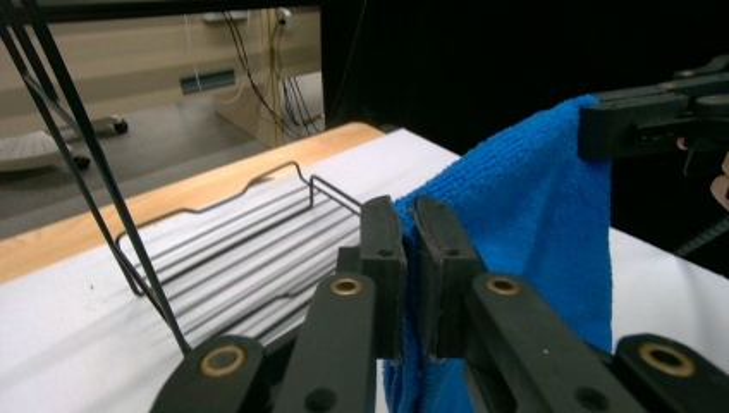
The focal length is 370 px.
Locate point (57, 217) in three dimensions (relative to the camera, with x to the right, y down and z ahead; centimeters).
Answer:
(-108.1, 3.8, 130.1)

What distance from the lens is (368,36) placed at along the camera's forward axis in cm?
136.5

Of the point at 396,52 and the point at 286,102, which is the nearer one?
the point at 396,52

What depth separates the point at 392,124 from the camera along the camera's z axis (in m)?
1.626

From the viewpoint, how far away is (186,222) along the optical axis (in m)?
0.402

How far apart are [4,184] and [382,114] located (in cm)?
150.3

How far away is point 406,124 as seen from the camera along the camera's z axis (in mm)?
1604

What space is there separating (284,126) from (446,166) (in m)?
1.366

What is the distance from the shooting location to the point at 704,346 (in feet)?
1.044

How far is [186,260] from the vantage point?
1.175ft

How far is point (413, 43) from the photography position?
1431 mm

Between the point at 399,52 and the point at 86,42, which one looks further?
the point at 399,52

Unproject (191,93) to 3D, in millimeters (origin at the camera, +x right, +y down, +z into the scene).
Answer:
(-653, -426, 1400)

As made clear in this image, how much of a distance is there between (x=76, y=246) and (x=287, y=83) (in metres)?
1.439

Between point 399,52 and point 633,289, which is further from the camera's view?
point 399,52

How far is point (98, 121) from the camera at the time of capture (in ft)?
5.719

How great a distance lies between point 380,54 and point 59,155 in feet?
4.357

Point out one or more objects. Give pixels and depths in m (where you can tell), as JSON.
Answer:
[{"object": "blue cloth", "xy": [525, 224], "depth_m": 0.153}, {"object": "wire rack", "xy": [232, 250]}]
